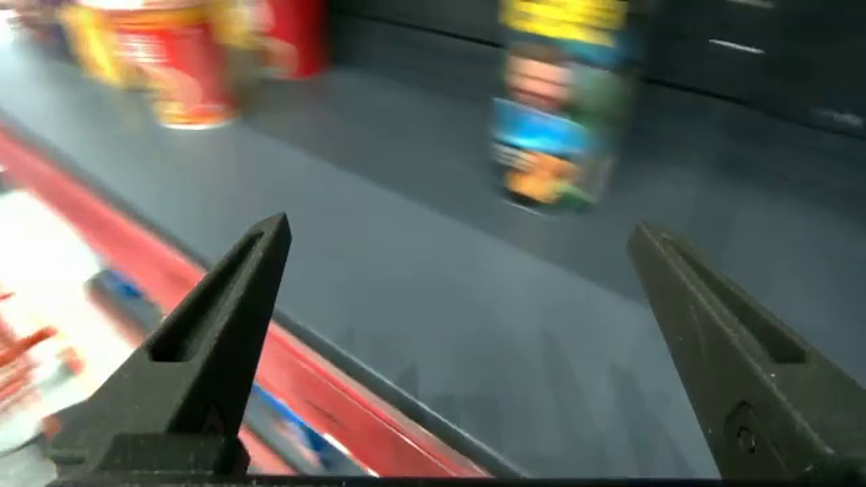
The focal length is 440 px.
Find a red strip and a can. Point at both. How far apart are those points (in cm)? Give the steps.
Red strip: pixel (395, 448), depth ≈ 20.9 cm
Can: pixel (290, 20), depth ≈ 39.1 cm
Difference across the image ≈ 31.4 cm
Depth difference = 39.1 - 20.9 = 18.2 cm
Straight-line distance = √(difference across the image² + depth difference²) = √(31.4² + 18.2²) = 36.3 cm
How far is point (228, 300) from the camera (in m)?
0.088
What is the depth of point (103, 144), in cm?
35.7
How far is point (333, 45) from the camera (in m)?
0.476
